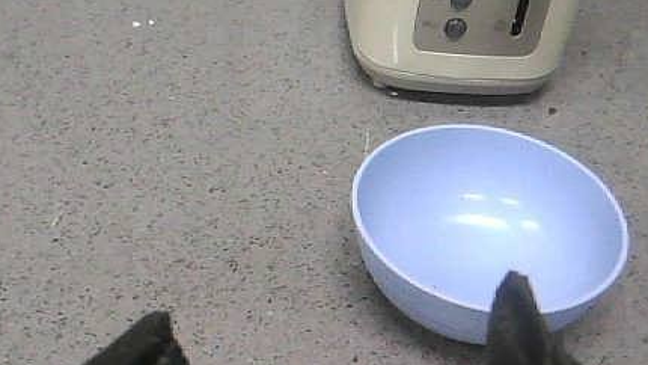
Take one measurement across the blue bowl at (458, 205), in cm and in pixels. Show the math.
Actual size ~ 13.2 cm
Opposite edges: (361, 252), (618, 205)
Size in pixels = sqrt((618 - 361)**2 + (252 - 205)**2) = 261 px
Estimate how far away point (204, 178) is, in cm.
44.5
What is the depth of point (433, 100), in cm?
52.8
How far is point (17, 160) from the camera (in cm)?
44.3
